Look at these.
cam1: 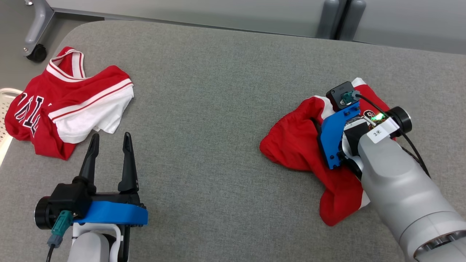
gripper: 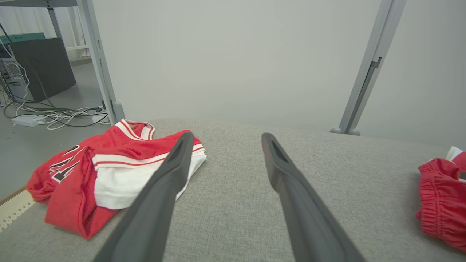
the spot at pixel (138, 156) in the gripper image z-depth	0.249 m
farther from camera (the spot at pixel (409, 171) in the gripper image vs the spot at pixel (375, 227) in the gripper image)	the spot at pixel (409, 171) in the gripper image
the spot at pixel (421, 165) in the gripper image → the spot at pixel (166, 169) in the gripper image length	0.316 m
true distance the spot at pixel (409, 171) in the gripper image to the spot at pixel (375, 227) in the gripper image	0.155 m
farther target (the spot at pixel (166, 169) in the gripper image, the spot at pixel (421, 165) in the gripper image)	the spot at pixel (421, 165) in the gripper image
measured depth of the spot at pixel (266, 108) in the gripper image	0.693 m
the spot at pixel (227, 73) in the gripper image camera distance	0.659 m
